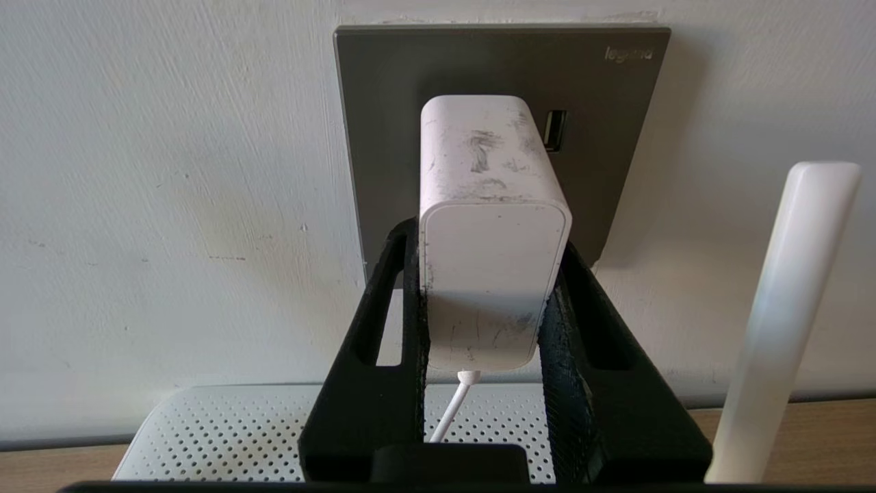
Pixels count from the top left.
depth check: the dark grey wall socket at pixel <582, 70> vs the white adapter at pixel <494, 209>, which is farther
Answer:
The dark grey wall socket
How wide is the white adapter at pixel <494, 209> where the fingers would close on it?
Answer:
About 3.0 cm
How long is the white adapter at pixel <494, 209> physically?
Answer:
About 7.0 cm
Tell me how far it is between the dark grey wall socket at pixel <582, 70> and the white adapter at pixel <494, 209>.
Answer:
About 6.0 cm
